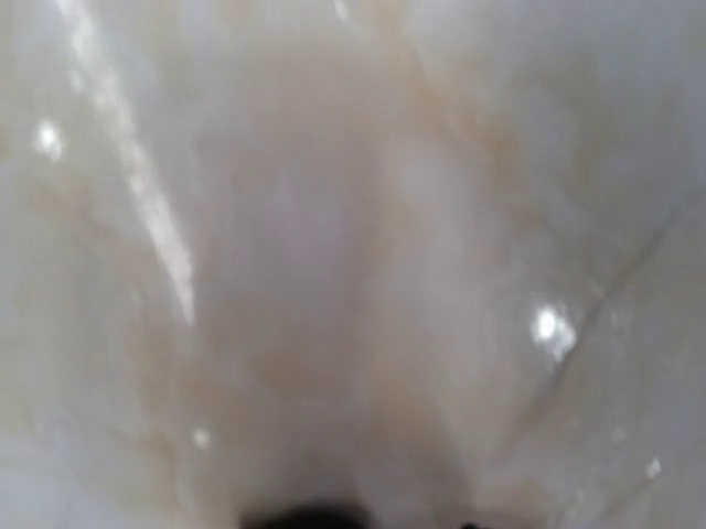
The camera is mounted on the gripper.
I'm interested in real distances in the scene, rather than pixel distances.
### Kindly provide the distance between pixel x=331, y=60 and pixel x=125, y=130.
3.0 centimetres

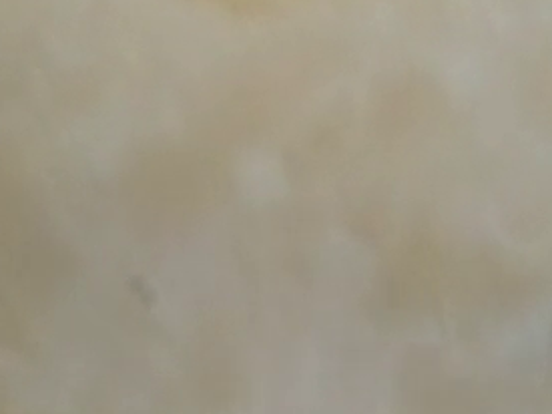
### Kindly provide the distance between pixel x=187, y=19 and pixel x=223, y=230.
7.0 centimetres

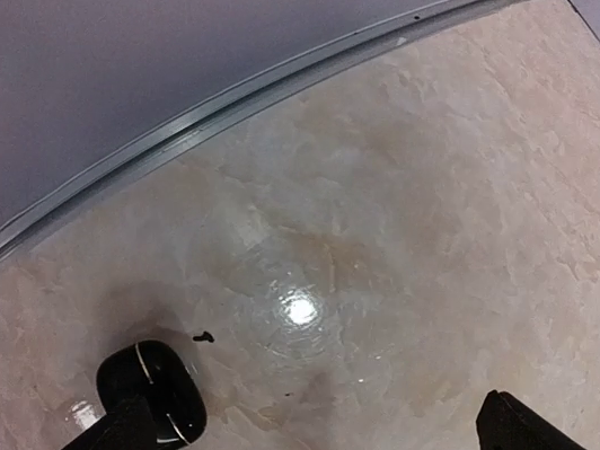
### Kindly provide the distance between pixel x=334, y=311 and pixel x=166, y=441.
10.6 centimetres

